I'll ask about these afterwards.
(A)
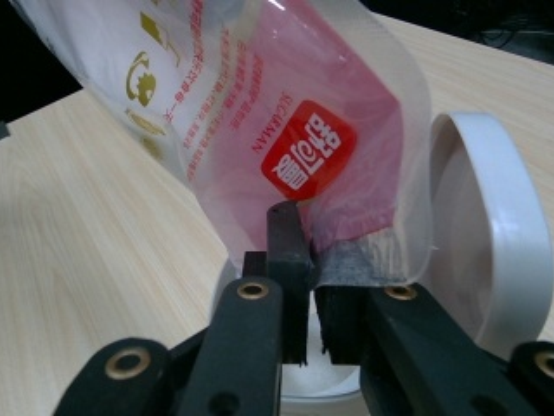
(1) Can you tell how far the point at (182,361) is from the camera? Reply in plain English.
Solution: 6.5 cm from the camera.
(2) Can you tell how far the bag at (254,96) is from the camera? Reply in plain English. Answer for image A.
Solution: The depth is 10.9 cm.
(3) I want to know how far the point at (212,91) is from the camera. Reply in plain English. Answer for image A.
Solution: Approximately 12.4 cm.
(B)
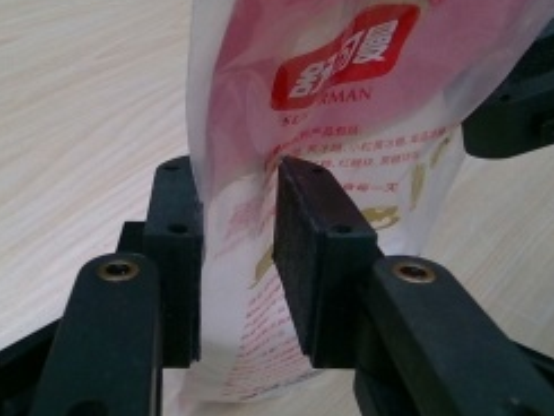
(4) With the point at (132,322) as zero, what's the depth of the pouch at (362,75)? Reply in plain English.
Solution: The gap is 5.1 cm.
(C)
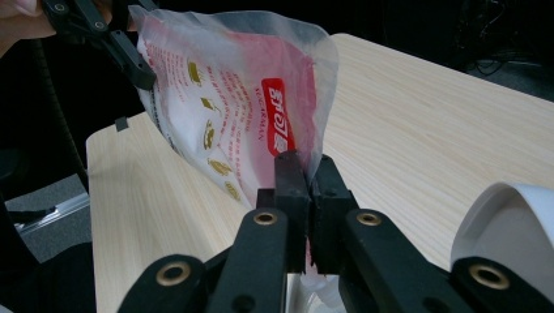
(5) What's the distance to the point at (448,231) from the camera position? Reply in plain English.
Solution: Somewhere near 27.5 cm.
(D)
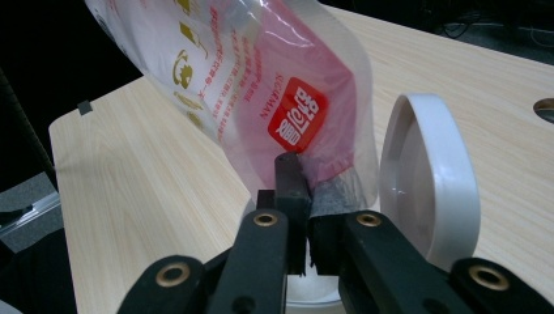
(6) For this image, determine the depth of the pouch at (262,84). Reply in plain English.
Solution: The pouch at (262,84) sits about 11.2 cm away.
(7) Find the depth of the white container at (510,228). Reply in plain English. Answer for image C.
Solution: The white container at (510,228) sits about 11.7 cm away.
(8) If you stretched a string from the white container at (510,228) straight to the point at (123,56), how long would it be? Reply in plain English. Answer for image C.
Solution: 23.9 cm
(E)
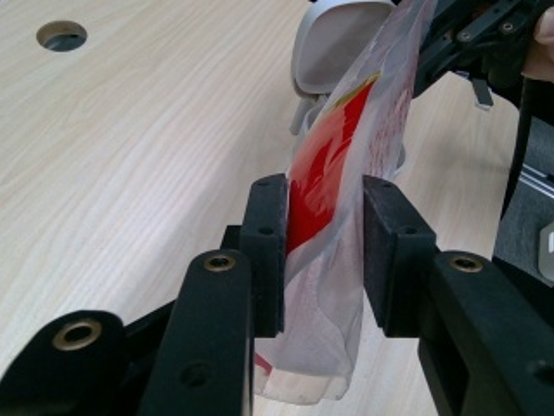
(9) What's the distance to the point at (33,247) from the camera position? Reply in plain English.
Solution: About 31.2 cm from the camera.
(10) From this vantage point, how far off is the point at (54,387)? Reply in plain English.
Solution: About 5.3 cm from the camera.
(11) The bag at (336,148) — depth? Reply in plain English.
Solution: It's roughly 10.6 cm from the lens.
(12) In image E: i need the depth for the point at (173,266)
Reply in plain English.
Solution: It's roughly 32.2 cm from the lens.
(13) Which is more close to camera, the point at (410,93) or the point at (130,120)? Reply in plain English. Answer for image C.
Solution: That would be the point at (410,93).
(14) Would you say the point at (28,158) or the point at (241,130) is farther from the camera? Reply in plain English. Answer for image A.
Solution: That would be the point at (28,158).
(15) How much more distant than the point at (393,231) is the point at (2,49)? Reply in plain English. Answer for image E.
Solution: Estimated 31.7 cm.
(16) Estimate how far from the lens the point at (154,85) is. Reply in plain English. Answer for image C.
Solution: Approximately 20.9 cm.
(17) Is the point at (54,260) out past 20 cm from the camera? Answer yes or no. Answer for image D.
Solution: Yes
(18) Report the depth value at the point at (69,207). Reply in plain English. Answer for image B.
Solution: It's roughly 26.1 cm from the lens.
